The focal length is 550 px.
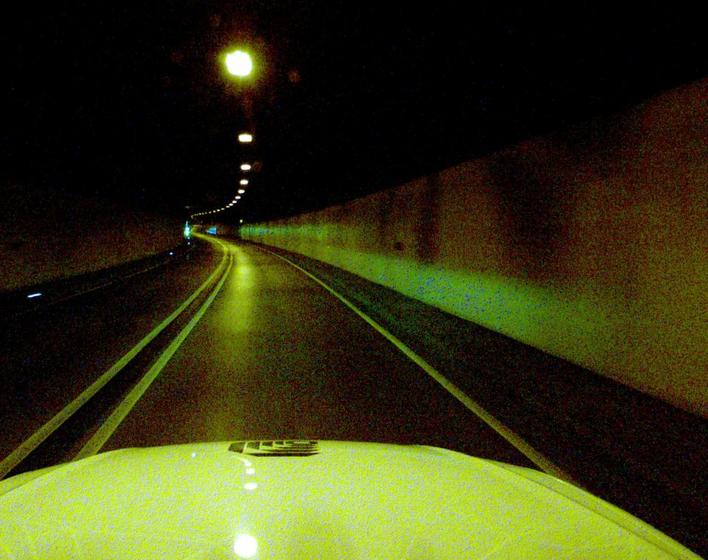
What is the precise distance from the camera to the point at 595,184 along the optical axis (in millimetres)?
6055

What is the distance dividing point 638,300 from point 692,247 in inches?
30.6

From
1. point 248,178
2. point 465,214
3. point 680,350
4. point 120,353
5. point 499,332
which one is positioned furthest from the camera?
point 248,178

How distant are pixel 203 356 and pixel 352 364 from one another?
188cm

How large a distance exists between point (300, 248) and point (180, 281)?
789 inches

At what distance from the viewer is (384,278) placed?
15426mm

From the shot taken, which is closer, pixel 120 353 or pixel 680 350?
pixel 680 350

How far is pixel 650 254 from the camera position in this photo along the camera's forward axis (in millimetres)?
5299

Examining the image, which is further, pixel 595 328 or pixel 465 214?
pixel 465 214

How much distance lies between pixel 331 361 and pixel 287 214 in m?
39.1

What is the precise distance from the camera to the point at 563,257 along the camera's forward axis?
21.8ft

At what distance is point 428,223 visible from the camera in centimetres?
1159

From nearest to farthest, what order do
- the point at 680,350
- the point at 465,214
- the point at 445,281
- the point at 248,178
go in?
the point at 680,350
the point at 465,214
the point at 445,281
the point at 248,178

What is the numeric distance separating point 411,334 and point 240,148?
14.8 m

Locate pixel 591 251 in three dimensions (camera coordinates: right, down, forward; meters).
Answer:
(2.40, -0.31, 6.15)

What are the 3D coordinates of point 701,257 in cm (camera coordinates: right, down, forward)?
(263, -19, 474)

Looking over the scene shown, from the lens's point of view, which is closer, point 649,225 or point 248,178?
point 649,225

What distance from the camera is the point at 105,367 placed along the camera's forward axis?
6151 millimetres

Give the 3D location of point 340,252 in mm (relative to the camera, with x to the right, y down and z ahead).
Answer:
(-658, -1140, 22602)

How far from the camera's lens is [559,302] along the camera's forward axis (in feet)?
22.2

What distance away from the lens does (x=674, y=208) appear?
499 centimetres

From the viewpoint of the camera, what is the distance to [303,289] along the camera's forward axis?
15181 millimetres

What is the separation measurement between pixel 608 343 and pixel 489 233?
3048 mm
